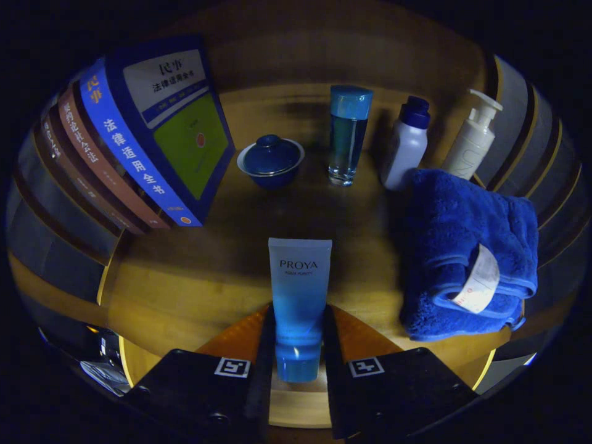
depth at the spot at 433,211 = 124mm
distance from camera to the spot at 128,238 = 207mm
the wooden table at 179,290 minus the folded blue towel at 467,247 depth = 72mm
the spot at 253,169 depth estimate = 193mm
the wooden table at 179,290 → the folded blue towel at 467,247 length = 248mm
